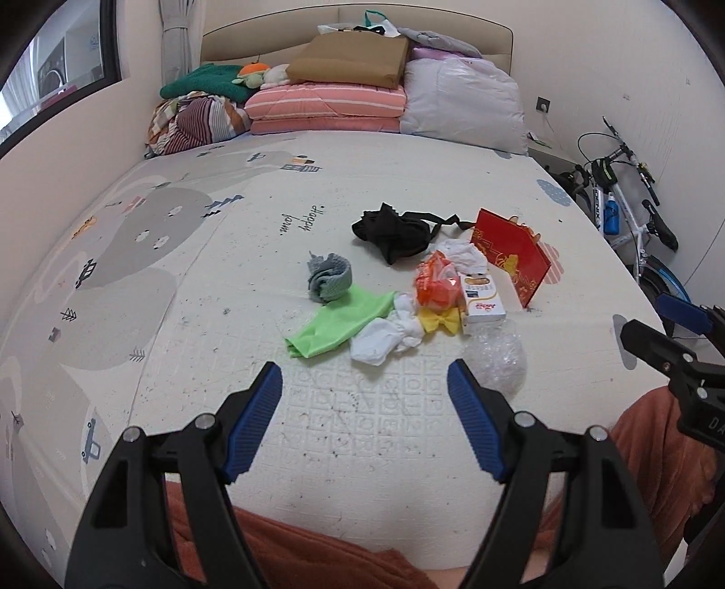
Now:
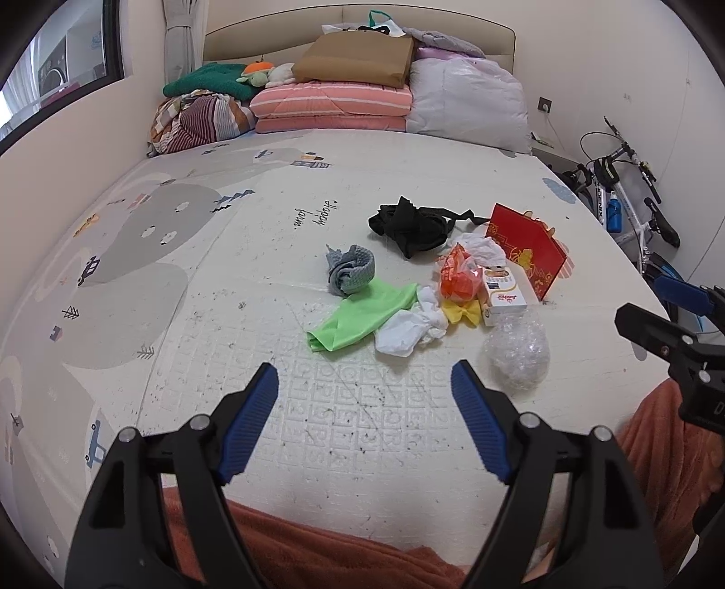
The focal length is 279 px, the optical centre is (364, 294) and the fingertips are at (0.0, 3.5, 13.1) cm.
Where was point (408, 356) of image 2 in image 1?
[381, 364]
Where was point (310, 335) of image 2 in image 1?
[288, 342]
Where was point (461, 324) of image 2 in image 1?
[439, 332]
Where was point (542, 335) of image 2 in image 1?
[519, 346]
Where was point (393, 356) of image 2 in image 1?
[366, 364]
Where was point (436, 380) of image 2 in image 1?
[410, 388]
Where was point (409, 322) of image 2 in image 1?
[384, 331]
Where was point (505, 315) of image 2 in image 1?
[481, 325]
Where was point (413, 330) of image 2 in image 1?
[386, 339]
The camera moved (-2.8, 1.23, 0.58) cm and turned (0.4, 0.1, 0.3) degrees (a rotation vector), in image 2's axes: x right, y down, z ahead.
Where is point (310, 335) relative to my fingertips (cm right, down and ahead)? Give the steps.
Same point in image 1: (288, 342)
Lens distortion: too large to triangulate
Depth ≈ 30.7 cm
Right of the camera ≈ -6.1 cm
Down from the camera ≈ 4.6 cm
From the fingertips = (right, down, depth) − fingertips = (-6.1, 4.6, 30.7) − (0.0, 3.5, 13.1) = (-6.1, 1.1, 17.6) cm
Between the fingers? no
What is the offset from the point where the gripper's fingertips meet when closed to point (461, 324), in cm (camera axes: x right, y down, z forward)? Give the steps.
Same point in image 1: (439, 332)
Lens distortion: too large to triangulate
Depth ≈ 33.6 cm
Right of the camera ≈ 12.3 cm
Down from the camera ≈ 3.8 cm
From the fingertips = (right, down, depth) − fingertips = (12.3, 3.8, 33.6) − (0.0, 3.5, 13.1) = (12.3, 0.3, 20.5) cm
Between the fingers? no
